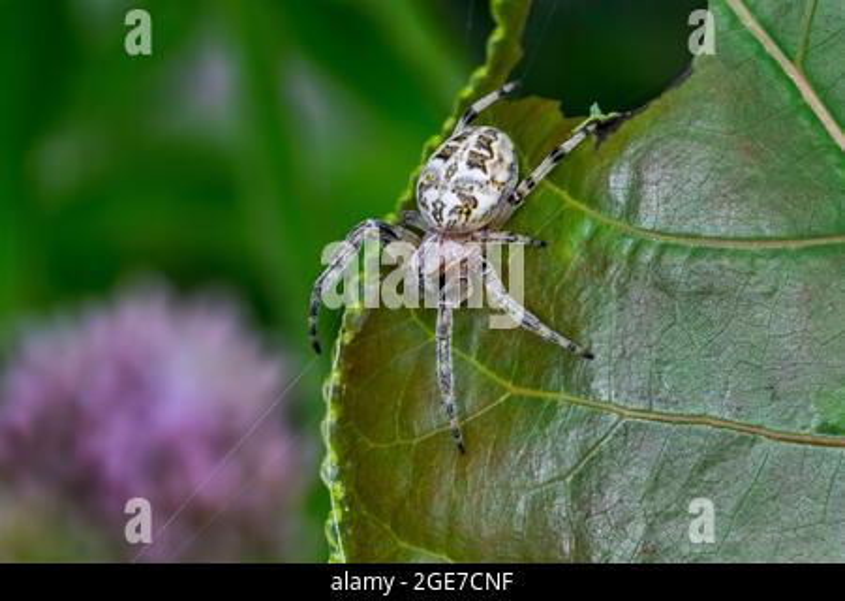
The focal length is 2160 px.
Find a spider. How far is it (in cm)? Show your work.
Pixel: (459, 222)
Endpoints: (451, 432), (515, 83)
Apparent size = sqrt((515 - 451)^2 + (432 - 83)^2) = 355 px
Physical size: about 2.7 cm
Distance from the camera = focal length * physical size / apparent size = 2160 * 2.7 / 355 = 16.4 cm
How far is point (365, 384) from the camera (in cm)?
15.1
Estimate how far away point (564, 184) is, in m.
0.148
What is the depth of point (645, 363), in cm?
14.4
